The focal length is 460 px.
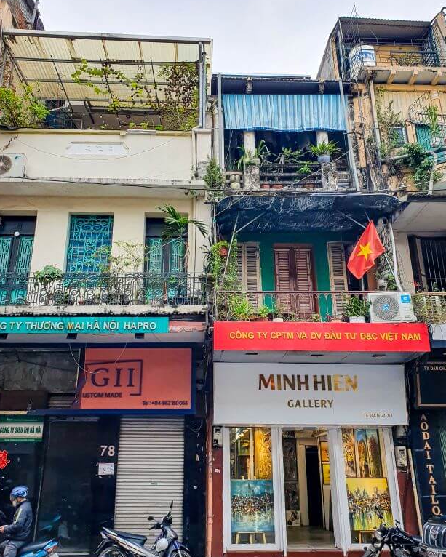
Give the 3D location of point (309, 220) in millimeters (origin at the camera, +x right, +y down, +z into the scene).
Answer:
(2332, -1559, 12370)

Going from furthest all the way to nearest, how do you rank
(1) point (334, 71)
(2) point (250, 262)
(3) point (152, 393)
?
(1) point (334, 71), (2) point (250, 262), (3) point (152, 393)

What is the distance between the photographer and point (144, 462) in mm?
10676

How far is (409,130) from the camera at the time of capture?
43.9 ft

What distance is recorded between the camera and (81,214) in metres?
12.2

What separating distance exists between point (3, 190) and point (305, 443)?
39.0 feet

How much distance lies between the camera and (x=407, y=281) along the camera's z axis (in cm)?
1240

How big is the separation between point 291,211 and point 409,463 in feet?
22.4

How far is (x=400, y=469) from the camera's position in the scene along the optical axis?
1107 cm

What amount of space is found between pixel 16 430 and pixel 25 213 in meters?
5.54

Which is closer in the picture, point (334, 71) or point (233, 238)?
point (233, 238)

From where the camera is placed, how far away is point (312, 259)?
42.3 ft

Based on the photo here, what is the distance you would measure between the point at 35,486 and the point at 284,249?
8.64 metres

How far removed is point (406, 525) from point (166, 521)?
5717mm

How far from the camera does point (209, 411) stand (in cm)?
1093

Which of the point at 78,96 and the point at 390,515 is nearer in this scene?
the point at 390,515

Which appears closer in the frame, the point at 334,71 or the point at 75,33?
the point at 75,33

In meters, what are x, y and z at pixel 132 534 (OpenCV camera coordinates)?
(-1.77, 4.98, 8.84)

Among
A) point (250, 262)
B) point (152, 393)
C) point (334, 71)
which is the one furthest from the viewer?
point (334, 71)

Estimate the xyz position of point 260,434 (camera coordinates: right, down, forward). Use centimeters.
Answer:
(91, 383, 1121)

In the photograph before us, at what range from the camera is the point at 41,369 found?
11248mm

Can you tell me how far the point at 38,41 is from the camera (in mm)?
12382

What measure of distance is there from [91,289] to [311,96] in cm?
843
